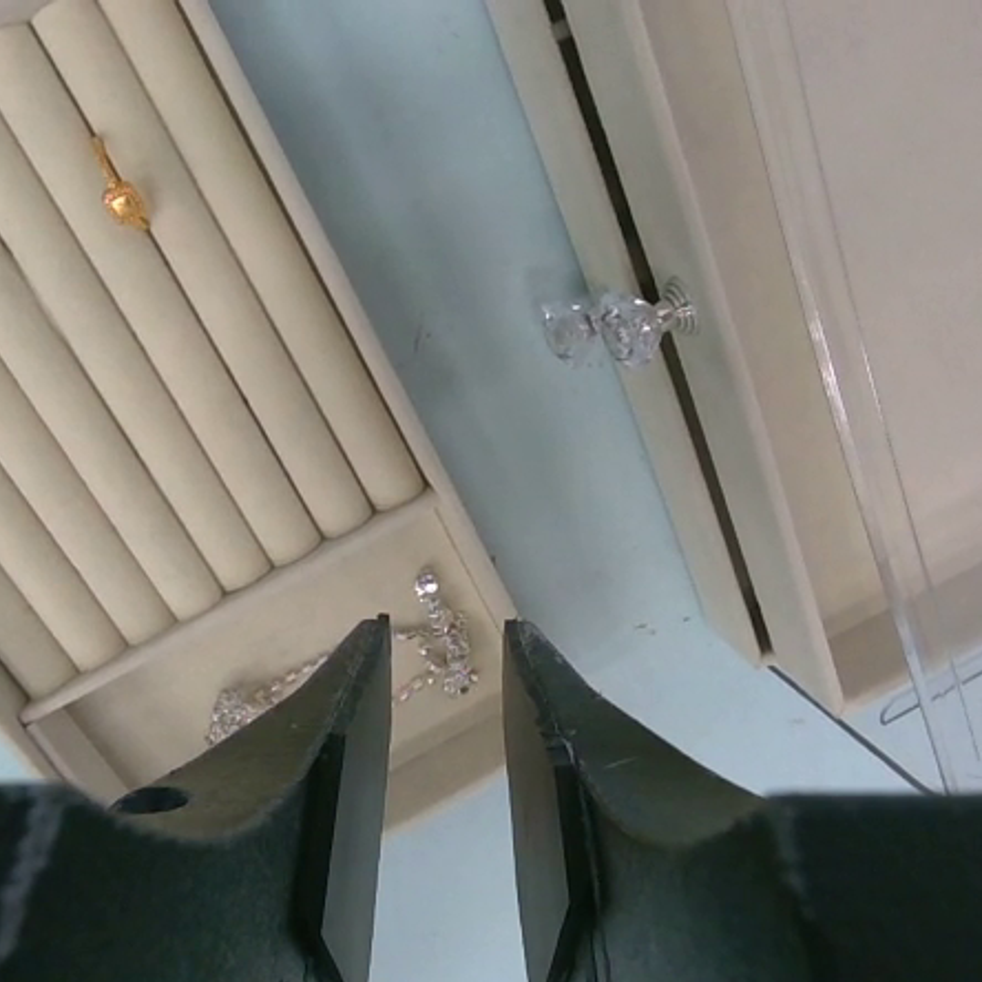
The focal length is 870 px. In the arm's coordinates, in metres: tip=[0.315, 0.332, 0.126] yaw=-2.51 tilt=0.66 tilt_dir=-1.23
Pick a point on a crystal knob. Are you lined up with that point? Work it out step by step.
Crystal knob: at (631, 326)
Spot straight below the gripper: (379, 519)
Offset right in the picture ≈ 0.053 m
Offset up in the picture ≈ 0.050 m
Picture right, in the arm's axes = (cos(yaw), sin(yaw)) = (cos(-2.51), sin(-2.51)) = (-0.807, -0.590)
Picture up, in the arm's axes = (-sin(yaw), cos(yaw)) = (0.590, -0.807)
Move = offset right * picture right + offset up * picture up = 0.053 * (-0.807, -0.590) + 0.050 * (0.590, -0.807) = (-0.013, -0.072) m
New position = tip + move = (0.315, 0.332) + (-0.013, -0.072) = (0.302, 0.260) m
Length of the move = sqrt((-0.013)^2 + (-0.072)^2) = 0.073 m
Lined up (within 0.02 m)? 0.073 >= 0.02, so no
